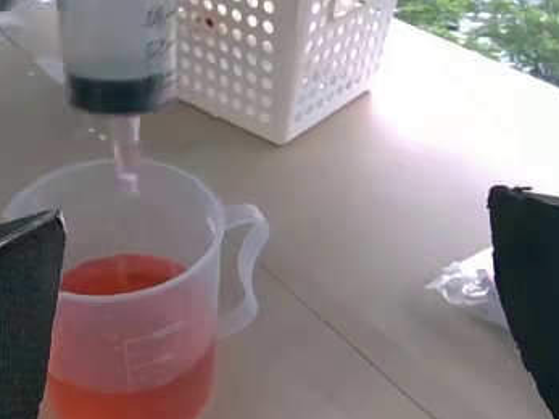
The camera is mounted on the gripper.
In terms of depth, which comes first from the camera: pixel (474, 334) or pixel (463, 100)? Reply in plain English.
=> That's pixel (474, 334).
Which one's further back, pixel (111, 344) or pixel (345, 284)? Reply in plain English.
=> That's pixel (345, 284).
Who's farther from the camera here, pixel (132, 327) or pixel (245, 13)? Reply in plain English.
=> Pixel (245, 13), by depth.
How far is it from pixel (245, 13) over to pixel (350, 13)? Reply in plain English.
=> Close to 7.7 centimeters.
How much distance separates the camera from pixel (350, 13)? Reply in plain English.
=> The camera is 46.4 centimeters from pixel (350, 13).
